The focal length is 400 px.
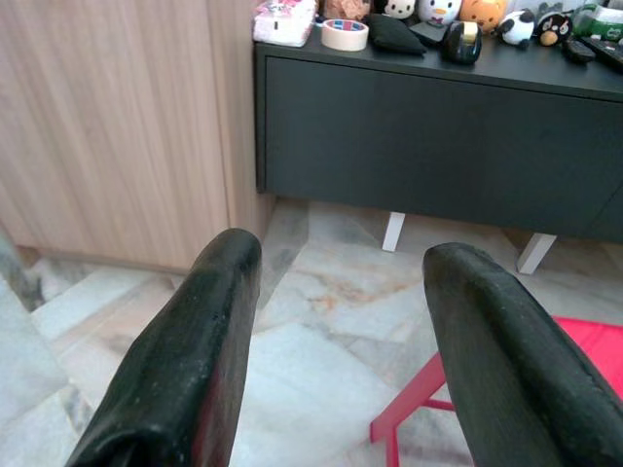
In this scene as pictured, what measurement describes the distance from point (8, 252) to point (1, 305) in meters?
0.17

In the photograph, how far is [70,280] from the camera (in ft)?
3.12

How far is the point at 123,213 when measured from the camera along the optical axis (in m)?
0.81

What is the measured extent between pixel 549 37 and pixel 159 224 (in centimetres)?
94.1

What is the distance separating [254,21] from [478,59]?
1.422 ft

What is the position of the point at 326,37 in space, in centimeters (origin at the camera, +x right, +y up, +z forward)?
(2.0, 36.2, 73.7)

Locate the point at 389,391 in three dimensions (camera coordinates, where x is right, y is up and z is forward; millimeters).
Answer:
(153, -330, 818)

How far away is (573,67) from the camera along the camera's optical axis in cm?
79.2

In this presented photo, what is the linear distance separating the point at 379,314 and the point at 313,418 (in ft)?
0.97

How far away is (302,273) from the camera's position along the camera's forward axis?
1.03 meters

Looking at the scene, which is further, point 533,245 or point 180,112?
point 533,245

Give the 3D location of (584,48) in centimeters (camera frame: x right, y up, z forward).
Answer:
(56.3, 38.5, 82.9)

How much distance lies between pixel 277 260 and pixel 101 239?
1.382 ft

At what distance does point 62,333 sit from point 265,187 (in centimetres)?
54.1

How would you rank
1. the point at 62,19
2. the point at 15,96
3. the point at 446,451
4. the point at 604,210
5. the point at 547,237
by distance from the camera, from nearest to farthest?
the point at 62,19, the point at 15,96, the point at 446,451, the point at 604,210, the point at 547,237

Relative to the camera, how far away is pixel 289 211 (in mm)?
1217

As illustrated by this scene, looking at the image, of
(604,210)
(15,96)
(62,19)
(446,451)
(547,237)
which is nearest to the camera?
(62,19)

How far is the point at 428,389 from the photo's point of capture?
53.1 cm

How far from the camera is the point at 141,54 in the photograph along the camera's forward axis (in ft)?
1.92

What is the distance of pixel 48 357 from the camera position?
81.1 cm

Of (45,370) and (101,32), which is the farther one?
(45,370)

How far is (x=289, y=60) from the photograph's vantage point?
2.376ft

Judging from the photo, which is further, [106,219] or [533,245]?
[533,245]
